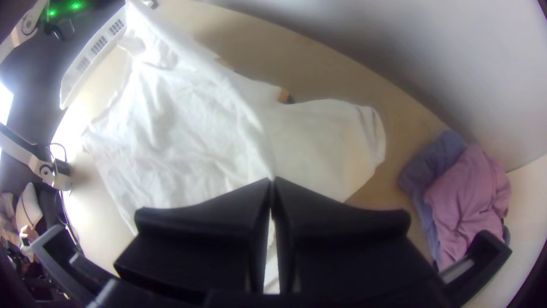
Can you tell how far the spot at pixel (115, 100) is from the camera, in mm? Maybe 373 millimetres.
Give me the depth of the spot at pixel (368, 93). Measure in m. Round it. It's 0.33 metres away.
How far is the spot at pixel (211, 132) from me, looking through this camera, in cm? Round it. It's 32 centimetres away.
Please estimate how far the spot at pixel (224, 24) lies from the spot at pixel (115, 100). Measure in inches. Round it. Looks like 13 inches.
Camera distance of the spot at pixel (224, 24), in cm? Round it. Roughly 43 centimetres from the viewpoint.
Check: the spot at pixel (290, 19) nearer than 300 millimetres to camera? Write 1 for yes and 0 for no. 0
